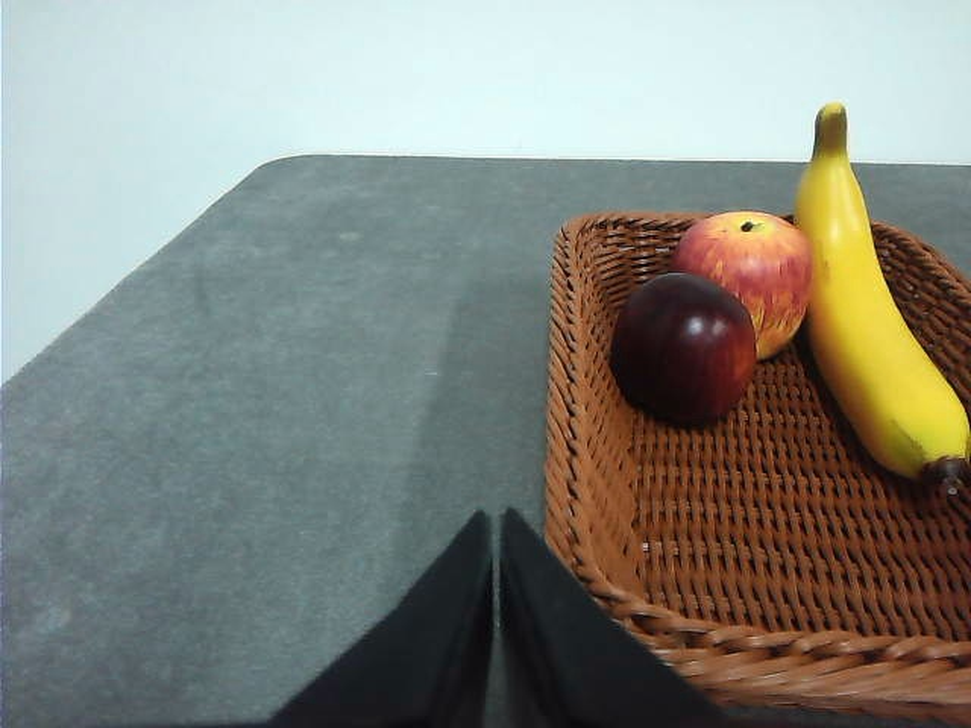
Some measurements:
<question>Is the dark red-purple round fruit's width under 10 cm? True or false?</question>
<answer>true</answer>
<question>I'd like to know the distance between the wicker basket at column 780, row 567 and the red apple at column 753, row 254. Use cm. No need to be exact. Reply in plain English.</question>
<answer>The wicker basket at column 780, row 567 and the red apple at column 753, row 254 are 15 cm apart.</answer>
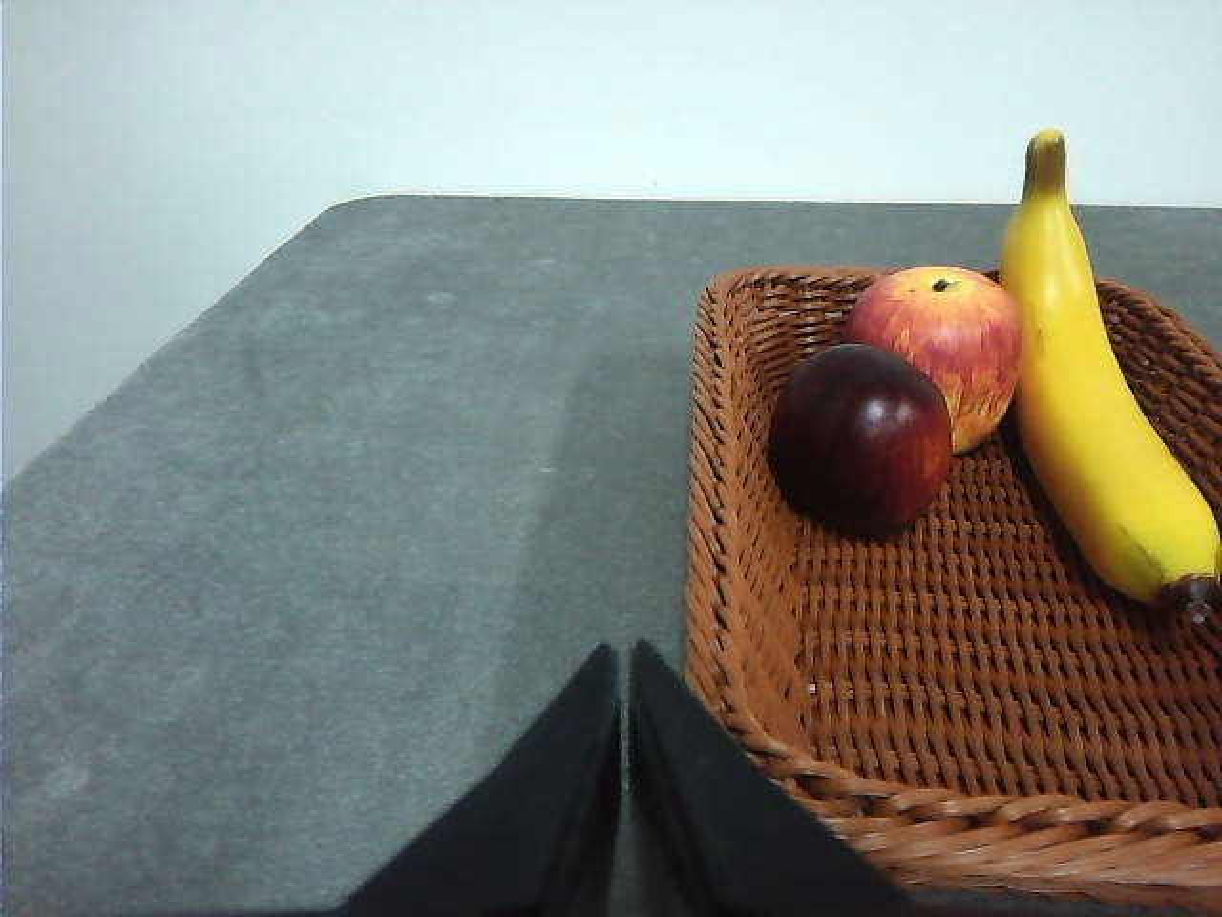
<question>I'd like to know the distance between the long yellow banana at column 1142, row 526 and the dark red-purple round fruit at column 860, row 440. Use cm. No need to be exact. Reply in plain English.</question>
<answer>The long yellow banana at column 1142, row 526 and the dark red-purple round fruit at column 860, row 440 are 9 cm apart.</answer>
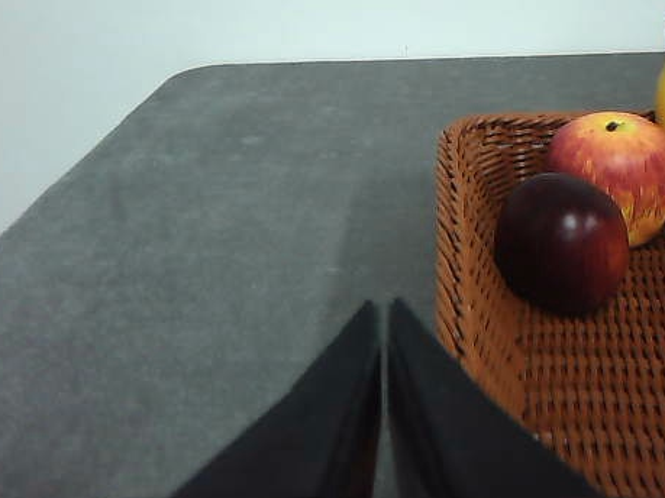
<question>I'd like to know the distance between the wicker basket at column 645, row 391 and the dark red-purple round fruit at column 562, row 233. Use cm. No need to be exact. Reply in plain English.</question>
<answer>The wicker basket at column 645, row 391 and the dark red-purple round fruit at column 562, row 233 are 7 cm apart.</answer>
